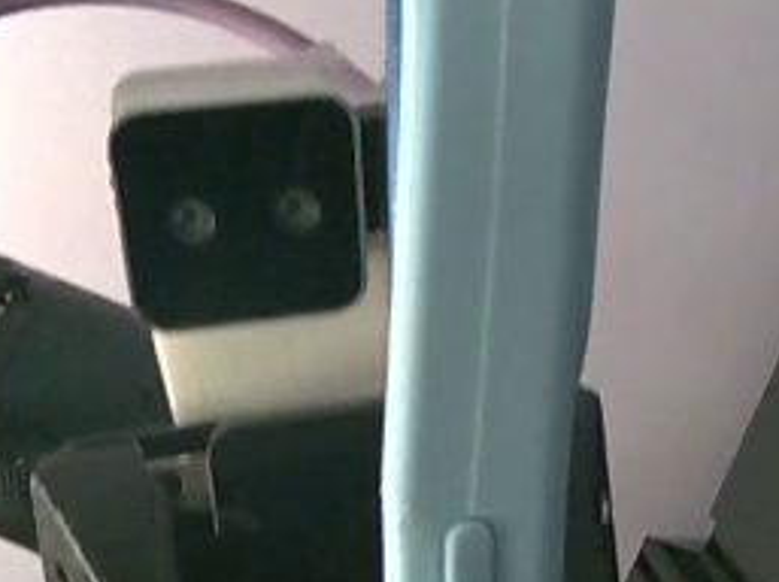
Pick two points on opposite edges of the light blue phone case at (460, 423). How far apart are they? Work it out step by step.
Actual size ≈ 1.2 cm
Opposite edges: (386, 423), (571, 424)
Size in pixels = √((571 - 386)² + (424 - 423)²) = 185 px
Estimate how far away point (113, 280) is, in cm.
65.6
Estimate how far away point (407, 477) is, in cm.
7.6
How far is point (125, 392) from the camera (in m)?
0.283
